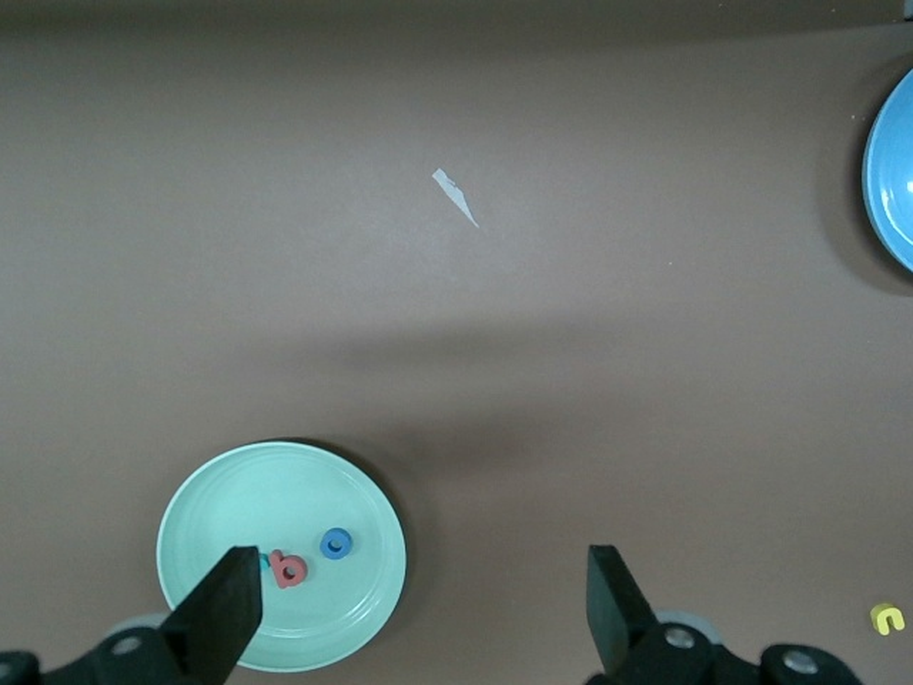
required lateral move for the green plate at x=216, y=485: Left
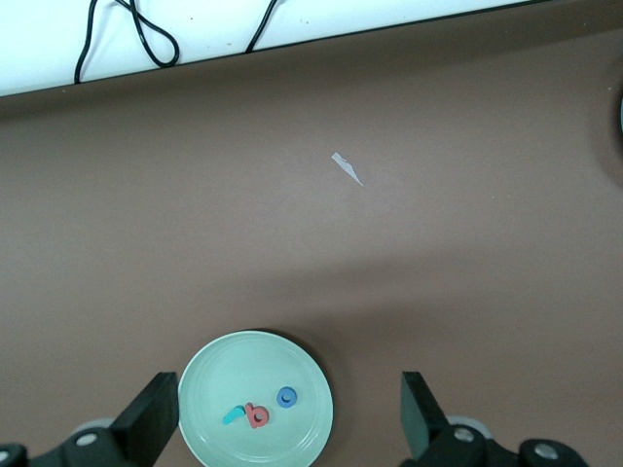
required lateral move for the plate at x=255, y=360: Left
